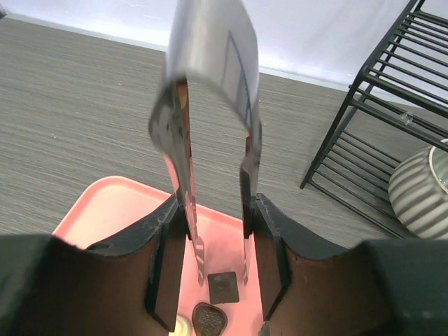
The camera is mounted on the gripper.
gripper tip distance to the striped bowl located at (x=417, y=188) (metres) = 0.208
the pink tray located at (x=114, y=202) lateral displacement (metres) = left: 0.125
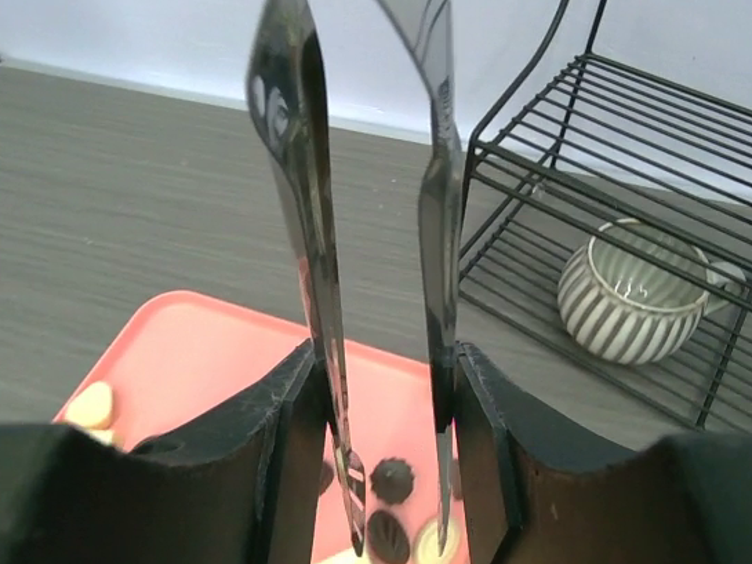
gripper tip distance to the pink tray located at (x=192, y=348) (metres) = 0.322
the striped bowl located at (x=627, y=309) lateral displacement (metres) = right: 0.152
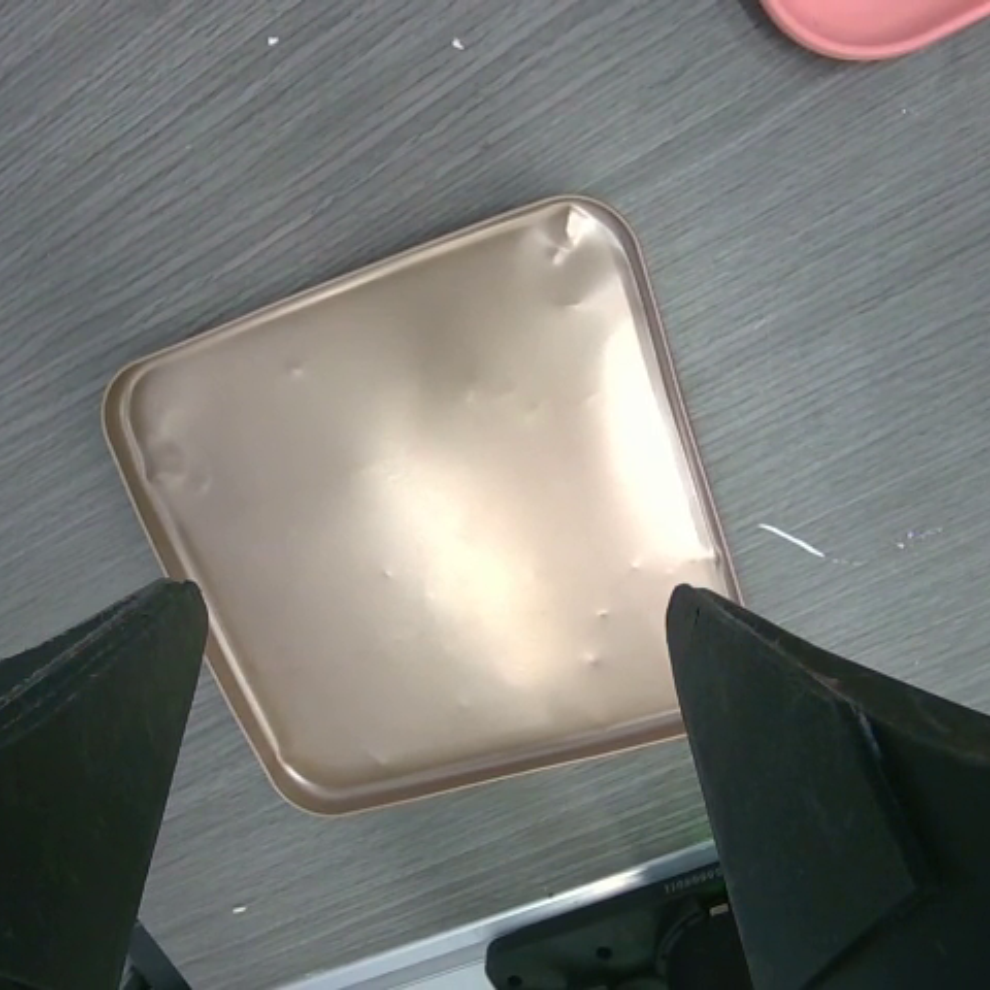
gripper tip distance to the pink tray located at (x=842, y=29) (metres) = 0.194
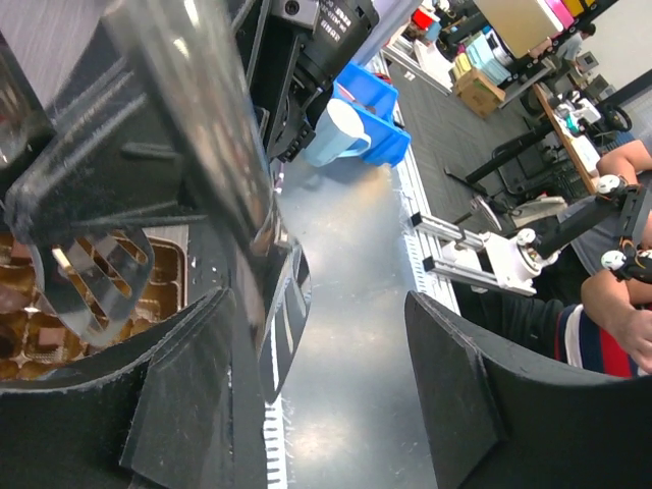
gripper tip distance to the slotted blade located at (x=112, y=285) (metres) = 0.072
